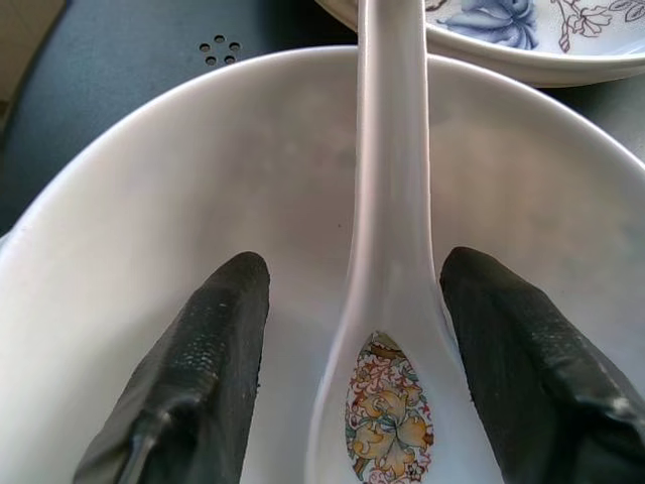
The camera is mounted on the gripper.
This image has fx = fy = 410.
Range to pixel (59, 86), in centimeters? 15.0 cm
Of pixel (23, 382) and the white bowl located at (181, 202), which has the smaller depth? pixel (23, 382)
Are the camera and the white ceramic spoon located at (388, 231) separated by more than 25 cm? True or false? false
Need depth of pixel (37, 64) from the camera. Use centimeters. 15.3 cm
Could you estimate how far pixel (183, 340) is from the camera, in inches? 2.6 in
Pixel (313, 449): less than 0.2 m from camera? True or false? true
